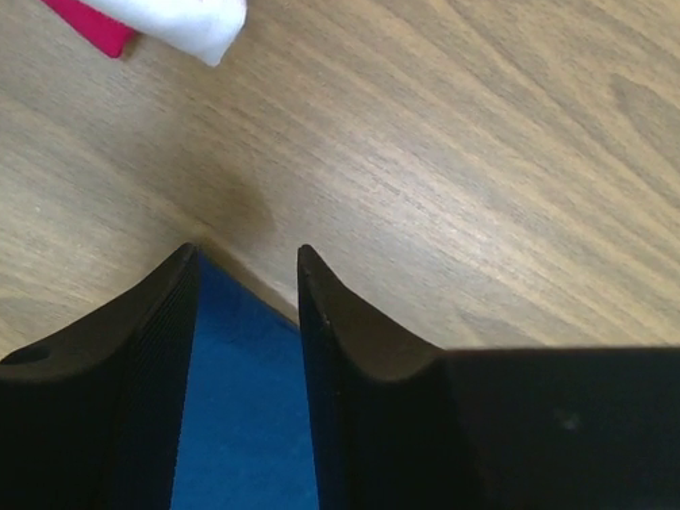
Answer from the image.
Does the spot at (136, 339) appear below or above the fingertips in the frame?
Below.
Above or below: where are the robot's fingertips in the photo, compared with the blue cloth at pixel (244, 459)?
Above.
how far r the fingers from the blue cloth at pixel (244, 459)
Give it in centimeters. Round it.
9 cm.
